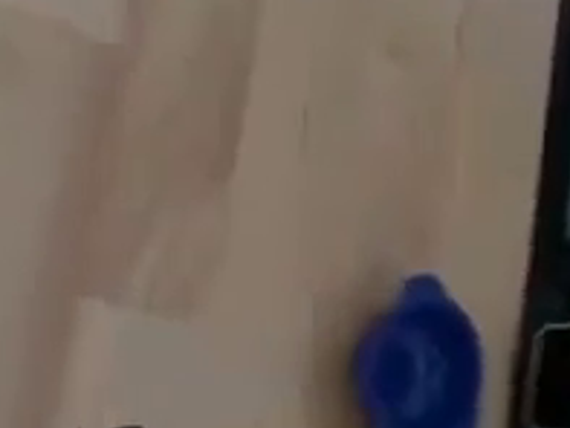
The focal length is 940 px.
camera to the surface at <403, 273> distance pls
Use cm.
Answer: Roughly 36.4cm.
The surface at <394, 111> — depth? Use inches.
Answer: Roughly 14.6in.
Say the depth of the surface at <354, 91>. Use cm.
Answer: Roughly 36.0cm.
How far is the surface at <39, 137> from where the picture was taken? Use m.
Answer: Roughly 0.280m.
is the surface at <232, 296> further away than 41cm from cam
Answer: No.
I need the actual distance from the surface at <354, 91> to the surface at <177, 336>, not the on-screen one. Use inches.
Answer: Roughly 4.7in.
